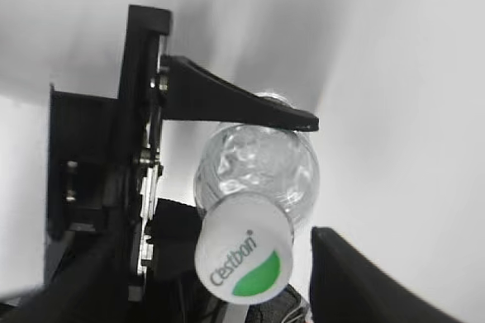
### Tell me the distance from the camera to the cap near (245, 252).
12.2cm

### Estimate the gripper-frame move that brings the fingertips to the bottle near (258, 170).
right by 1.9cm; up by 0.2cm; forward by 6.4cm

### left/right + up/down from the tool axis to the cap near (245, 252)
right by 0.8cm; up by 0.2cm

